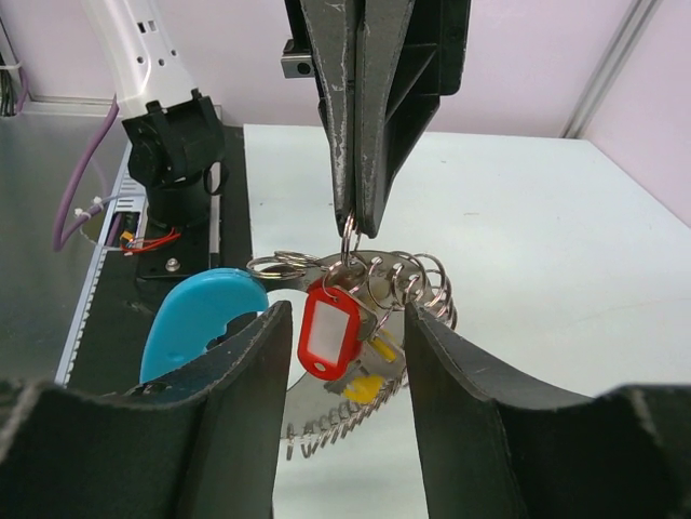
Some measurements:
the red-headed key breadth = 1 in
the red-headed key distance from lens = 6 in
